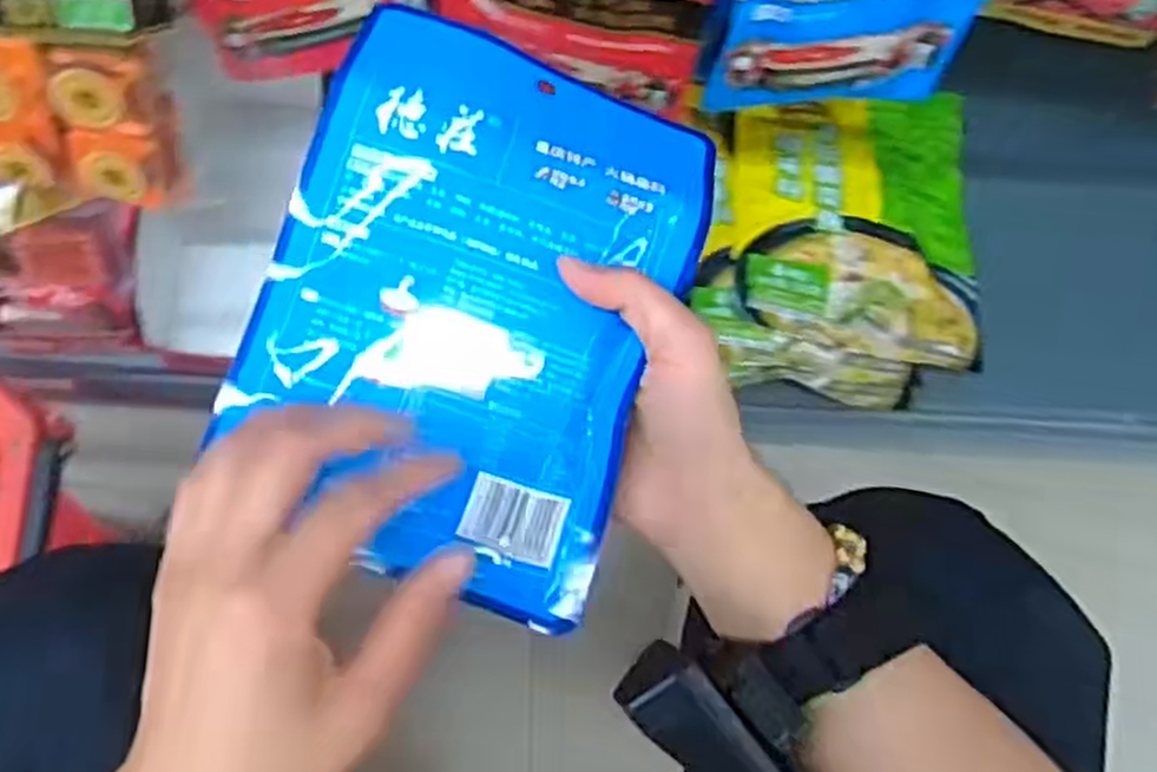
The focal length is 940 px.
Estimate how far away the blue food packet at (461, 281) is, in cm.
37.2
